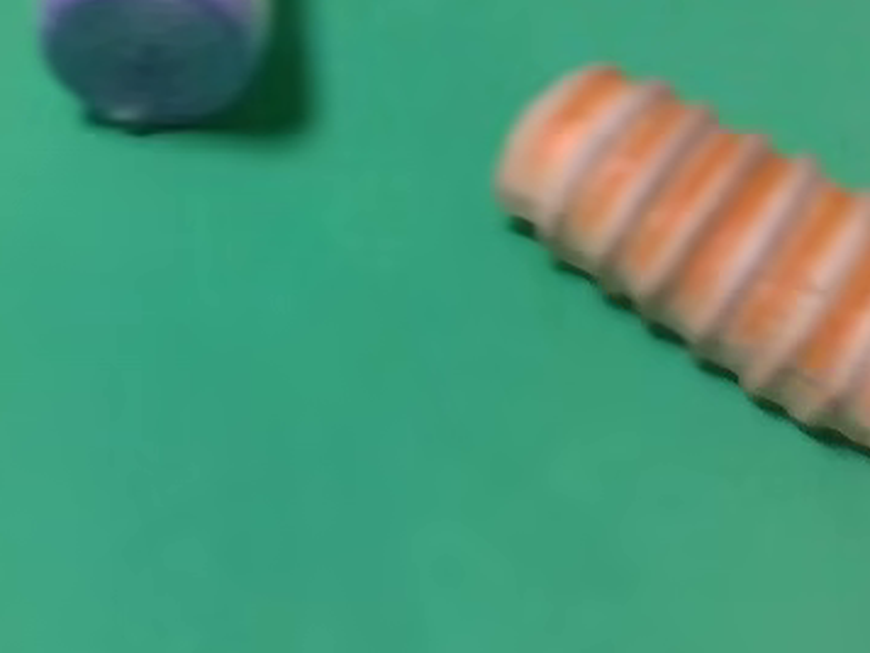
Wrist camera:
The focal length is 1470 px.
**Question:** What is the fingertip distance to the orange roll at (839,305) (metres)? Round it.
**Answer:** My estimate: 0.28 m.

